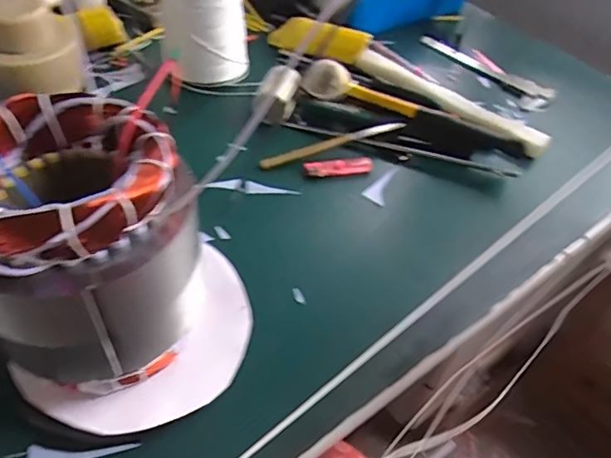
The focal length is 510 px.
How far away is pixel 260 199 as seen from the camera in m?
0.58

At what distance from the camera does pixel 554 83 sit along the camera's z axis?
919 millimetres

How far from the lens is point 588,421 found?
3.802 feet

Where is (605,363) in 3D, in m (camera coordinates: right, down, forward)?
(0.617, 0.277, 1.043)

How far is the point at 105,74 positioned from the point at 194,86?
0.395 feet

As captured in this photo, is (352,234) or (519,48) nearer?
(352,234)

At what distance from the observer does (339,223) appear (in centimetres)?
58.5

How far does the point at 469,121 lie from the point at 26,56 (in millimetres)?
555

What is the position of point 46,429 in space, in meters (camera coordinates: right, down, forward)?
(-0.189, 0.146, 0.370)

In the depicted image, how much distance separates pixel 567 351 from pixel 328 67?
82.0cm

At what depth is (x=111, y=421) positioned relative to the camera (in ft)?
1.22

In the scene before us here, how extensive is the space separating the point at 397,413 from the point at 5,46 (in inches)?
33.45

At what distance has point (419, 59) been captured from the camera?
85.0 cm

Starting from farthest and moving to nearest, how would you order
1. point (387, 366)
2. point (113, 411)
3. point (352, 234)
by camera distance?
point (352, 234) > point (387, 366) > point (113, 411)

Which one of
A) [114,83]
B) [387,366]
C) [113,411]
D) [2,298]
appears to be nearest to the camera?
[2,298]

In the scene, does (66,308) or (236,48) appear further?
(236,48)

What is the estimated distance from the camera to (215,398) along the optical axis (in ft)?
1.28

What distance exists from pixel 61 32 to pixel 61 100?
284mm

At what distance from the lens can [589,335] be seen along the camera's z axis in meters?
1.03

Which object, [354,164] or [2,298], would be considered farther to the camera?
[354,164]

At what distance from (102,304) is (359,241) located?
1.115ft

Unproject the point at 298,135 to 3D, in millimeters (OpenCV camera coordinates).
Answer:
(-9, -123, 669)

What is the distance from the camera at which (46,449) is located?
0.36m
